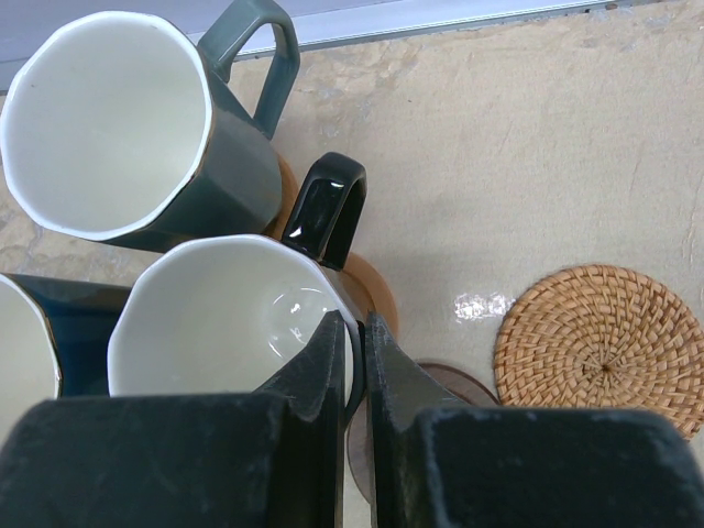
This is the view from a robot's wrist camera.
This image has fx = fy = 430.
**How far back from the lens is the point at x=640, y=427 (inches)?**
1.3

**Depth estimate for the point at x=143, y=414, please. I need it in inches.**
1.3

**Distance from the point at x=580, y=205 to the point at x=246, y=327 (inches)?**
7.4

**Ranking the point at x=298, y=92 and the point at x=246, y=327 by distance from the camera, which comes out farther?**
point at x=298, y=92

